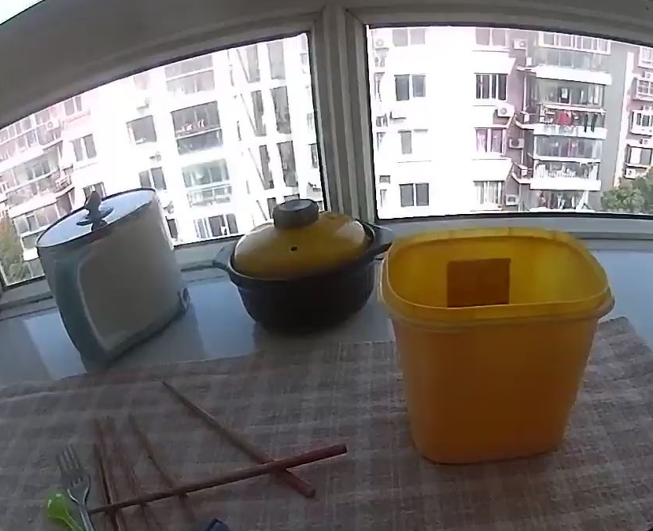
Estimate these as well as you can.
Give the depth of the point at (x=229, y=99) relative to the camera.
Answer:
63.4 cm
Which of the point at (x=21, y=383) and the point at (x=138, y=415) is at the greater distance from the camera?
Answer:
the point at (x=21, y=383)
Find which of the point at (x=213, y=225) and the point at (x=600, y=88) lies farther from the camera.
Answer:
the point at (x=213, y=225)
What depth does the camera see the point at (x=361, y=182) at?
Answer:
64.0 cm
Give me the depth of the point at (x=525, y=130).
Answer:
62.1 cm
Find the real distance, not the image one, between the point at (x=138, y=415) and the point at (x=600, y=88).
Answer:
69.9 cm
